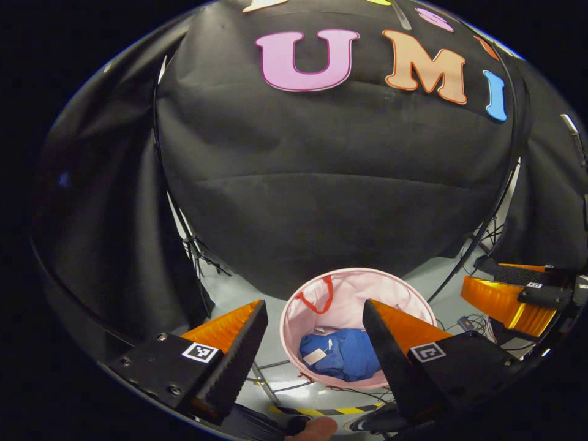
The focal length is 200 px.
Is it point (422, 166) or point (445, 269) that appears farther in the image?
point (445, 269)

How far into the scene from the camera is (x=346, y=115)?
1.490 feet

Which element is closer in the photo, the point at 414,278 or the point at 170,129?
the point at 170,129

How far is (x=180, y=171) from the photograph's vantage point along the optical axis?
21.18 inches

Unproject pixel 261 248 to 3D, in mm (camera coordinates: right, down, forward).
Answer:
(-126, 124, 743)

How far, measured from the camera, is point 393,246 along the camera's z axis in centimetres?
69.4

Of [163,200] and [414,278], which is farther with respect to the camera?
[414,278]

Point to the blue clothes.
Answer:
(343, 355)

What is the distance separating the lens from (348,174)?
549 mm

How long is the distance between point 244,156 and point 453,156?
0.669 metres

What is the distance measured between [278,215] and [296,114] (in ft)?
1.190

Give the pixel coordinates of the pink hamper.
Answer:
(414, 300)

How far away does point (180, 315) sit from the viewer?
0.583 meters

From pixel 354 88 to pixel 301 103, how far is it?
0.517 ft

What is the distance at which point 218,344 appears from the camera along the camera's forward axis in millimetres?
78

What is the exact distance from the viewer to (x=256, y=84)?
1.357 ft

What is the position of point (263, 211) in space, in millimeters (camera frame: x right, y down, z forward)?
(-100, -33, 634)

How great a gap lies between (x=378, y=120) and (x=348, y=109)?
9.1 centimetres

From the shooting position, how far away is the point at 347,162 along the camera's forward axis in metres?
0.528
